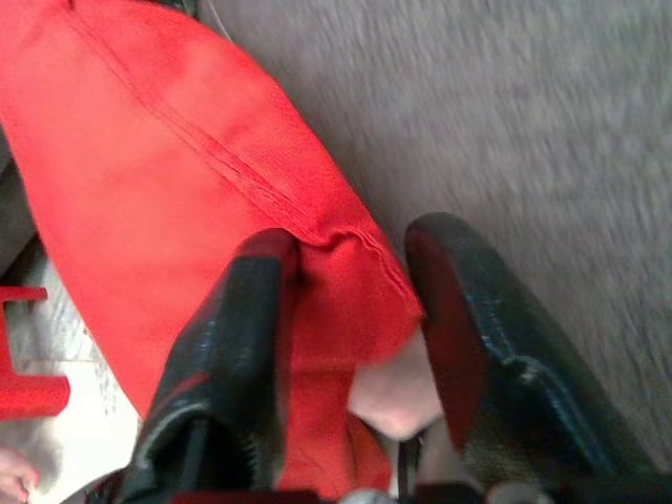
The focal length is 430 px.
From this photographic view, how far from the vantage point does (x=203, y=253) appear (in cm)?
11.6

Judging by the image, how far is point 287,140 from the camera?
10.8cm

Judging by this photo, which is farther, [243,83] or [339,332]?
[243,83]

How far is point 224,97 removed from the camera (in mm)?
117

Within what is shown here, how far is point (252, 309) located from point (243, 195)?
52 millimetres

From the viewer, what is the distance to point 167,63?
126mm

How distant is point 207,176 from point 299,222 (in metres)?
0.04

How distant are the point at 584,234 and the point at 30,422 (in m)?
1.05

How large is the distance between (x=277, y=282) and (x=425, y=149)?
6.4cm

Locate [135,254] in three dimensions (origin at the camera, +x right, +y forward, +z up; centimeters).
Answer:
(-6.1, 13.1, -0.3)

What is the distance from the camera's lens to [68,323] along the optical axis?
2.844 feet

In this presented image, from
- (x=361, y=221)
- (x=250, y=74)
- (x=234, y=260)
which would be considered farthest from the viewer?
(x=250, y=74)

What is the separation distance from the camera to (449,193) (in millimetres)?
111

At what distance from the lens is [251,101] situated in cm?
11.4

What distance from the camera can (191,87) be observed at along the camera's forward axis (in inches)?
4.76

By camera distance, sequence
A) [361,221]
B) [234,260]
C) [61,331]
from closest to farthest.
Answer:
[234,260], [361,221], [61,331]

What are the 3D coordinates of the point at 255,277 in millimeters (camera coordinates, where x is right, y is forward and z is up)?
(-13, 70, -5)

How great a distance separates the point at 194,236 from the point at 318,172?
0.133 feet

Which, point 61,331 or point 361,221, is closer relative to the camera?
point 361,221

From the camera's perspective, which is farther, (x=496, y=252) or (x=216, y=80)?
(x=216, y=80)

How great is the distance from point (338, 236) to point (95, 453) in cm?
96.6

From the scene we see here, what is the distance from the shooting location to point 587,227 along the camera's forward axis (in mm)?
98

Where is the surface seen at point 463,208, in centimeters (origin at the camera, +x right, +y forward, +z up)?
(3.3, 10.9, 0.9)
